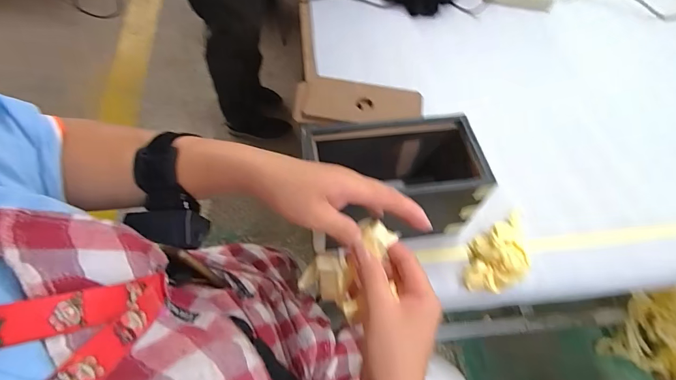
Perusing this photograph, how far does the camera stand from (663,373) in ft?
3.38

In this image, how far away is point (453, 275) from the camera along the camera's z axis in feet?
1.66

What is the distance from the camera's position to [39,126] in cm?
29.1

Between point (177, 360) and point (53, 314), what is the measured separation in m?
0.07

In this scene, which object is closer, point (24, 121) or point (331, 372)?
point (24, 121)

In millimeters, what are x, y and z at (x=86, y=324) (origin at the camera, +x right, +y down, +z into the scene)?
(-136, 73, 198)

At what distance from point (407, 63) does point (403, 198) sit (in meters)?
0.66

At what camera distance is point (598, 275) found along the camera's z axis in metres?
0.51

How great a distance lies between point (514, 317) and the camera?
1078 millimetres

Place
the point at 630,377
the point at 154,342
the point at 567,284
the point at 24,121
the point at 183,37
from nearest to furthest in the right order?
1. the point at 154,342
2. the point at 24,121
3. the point at 567,284
4. the point at 630,377
5. the point at 183,37

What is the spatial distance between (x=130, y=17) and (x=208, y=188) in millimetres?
2036

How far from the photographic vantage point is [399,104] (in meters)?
0.62

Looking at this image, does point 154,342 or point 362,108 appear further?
point 362,108

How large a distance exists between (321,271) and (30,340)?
35.2 centimetres

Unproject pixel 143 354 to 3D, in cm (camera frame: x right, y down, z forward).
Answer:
(-11.2, 9.5, 21.2)

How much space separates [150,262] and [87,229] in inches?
1.88

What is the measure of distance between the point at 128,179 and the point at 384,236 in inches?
8.95

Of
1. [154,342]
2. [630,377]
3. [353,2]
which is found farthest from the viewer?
[630,377]

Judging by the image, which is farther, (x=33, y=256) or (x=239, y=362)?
(x=239, y=362)

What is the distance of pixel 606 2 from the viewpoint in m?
0.82

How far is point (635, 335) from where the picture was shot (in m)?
1.05

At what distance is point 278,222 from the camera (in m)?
1.28

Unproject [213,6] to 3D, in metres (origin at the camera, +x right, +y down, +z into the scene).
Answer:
(-0.351, -0.514, 1.028)
